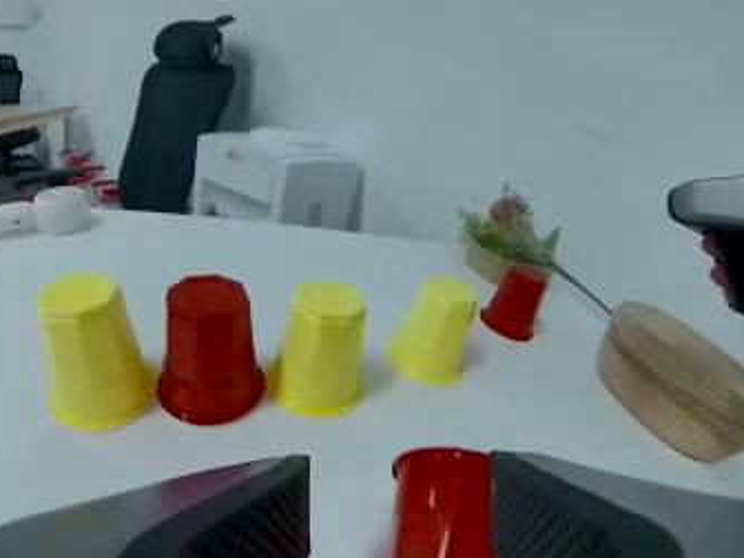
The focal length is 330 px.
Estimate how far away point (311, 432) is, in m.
0.207
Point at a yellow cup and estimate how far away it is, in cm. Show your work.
Position in the image: (313, 375)
Edges: (314, 415), (318, 282)
Span in the image = √((318 - 314)² + (415 - 282)²) = 133 px
Physical span ≈ 9.1 cm
Depth = focal length × physical span / span in the image = 330 × 9.1 / 133 = 22.6 cm
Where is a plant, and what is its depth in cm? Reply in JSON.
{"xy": [505, 231], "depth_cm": 54.2}
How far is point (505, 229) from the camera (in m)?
0.544
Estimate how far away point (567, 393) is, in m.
0.326
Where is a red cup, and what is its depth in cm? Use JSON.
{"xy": [211, 384], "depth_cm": 17.8}
